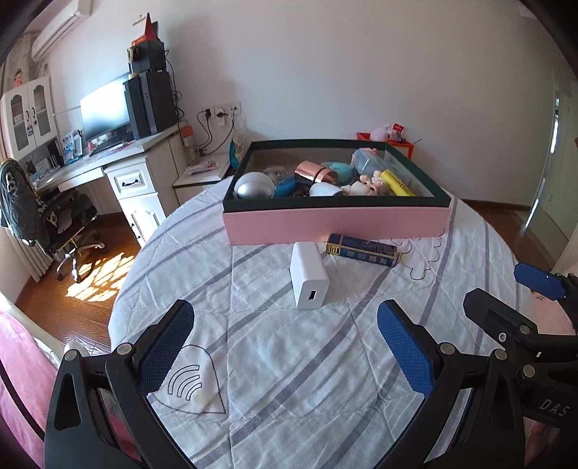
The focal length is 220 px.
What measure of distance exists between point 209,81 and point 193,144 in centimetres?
42.1

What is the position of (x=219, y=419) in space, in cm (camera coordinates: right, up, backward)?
(-4.5, -12.8, -11.3)

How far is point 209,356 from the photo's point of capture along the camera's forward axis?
6.02 inches

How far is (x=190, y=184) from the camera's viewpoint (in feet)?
3.61

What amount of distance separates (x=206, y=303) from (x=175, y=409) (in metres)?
0.10

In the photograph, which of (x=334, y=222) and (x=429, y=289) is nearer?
(x=429, y=289)

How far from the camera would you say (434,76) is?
963 millimetres

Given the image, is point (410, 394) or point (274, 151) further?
point (274, 151)

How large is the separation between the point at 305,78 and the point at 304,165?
1.14 meters

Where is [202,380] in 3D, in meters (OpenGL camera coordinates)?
(-0.062, -0.110, -0.136)

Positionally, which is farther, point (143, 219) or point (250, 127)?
point (250, 127)

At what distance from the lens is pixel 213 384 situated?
134mm

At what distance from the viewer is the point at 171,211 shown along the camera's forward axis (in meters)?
1.11

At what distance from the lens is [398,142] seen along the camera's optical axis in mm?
1169

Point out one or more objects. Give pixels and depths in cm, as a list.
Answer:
- pink box [336, 226]: 24.4 cm
- white charger [307, 276]: 17.1 cm

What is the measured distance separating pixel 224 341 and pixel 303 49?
4.739ft

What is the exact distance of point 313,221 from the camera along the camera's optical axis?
0.24 metres

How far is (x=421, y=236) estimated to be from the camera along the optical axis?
0.25m
